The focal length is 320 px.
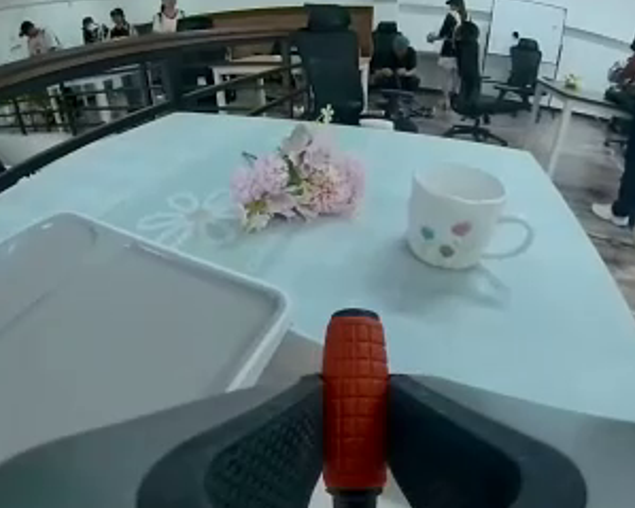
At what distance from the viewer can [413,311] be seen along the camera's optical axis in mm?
294

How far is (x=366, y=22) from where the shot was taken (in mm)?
4042

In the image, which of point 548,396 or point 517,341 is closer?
point 548,396

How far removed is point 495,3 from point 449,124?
2286mm

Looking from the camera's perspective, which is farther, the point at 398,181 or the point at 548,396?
the point at 398,181

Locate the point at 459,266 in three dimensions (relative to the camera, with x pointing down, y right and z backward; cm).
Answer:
(1.5, 15.4, -32.8)

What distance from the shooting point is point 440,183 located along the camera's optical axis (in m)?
0.334

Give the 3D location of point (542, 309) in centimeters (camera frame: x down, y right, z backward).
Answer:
(6.1, 22.9, -28.3)

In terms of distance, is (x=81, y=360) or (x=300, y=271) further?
(x=300, y=271)

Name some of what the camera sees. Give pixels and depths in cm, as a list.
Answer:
- screwdriver [353,400]: 10.0 cm

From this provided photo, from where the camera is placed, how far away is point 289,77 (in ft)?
6.775

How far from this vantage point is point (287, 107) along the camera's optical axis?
2.215m

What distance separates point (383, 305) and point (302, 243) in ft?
0.417

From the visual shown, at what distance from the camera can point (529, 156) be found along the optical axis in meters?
0.642

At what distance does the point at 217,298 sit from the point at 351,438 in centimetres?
12.8

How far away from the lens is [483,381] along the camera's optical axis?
23.1 cm

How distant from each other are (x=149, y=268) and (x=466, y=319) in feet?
0.884

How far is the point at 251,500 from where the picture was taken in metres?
0.066
